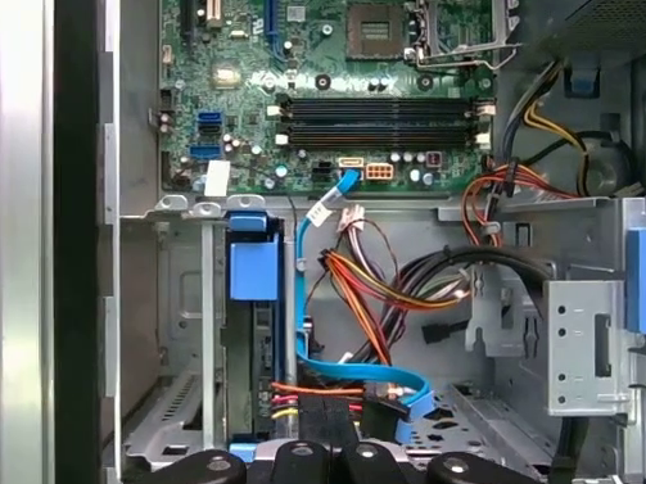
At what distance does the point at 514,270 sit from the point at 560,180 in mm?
115

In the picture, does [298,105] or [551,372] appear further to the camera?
[298,105]

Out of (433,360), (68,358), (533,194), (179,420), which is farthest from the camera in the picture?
(433,360)

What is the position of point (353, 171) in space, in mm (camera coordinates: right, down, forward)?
(20, -47, 335)

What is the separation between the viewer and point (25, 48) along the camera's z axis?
14.61 inches

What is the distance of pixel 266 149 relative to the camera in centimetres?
36.6

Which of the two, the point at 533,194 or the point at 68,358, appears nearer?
the point at 68,358

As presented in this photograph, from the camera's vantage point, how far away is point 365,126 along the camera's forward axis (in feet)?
1.196

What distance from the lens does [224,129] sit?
36.4cm

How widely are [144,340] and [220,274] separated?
12.9cm

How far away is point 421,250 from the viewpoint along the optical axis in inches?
15.21

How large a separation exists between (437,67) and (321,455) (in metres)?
0.321

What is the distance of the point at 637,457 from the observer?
9.49 inches

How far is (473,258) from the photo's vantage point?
32.9 centimetres

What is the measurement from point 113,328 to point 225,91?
20.8 centimetres

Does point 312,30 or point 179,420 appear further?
point 312,30

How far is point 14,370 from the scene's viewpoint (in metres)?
0.381

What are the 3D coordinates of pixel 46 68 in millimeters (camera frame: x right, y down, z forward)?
(-214, -134, 373)

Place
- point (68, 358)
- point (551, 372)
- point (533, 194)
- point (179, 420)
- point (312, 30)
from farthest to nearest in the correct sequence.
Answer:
point (312, 30), point (533, 194), point (179, 420), point (551, 372), point (68, 358)

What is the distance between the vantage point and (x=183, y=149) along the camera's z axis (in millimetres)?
362

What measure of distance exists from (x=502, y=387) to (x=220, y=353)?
8.89 inches

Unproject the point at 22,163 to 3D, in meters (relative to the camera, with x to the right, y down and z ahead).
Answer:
(-0.233, -0.061, 0.375)

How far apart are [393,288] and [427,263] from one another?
1.61 inches
